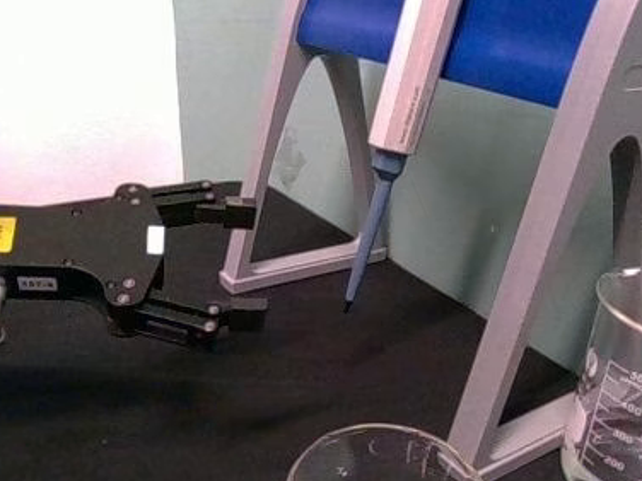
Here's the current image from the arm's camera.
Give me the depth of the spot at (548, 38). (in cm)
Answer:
34.0 cm
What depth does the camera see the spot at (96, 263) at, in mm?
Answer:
332 mm
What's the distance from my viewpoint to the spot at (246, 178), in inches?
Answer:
22.2 in
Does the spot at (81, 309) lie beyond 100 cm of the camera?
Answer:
No
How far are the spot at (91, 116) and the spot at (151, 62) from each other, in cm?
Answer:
12.1 cm
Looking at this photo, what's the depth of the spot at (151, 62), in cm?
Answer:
104.1 cm
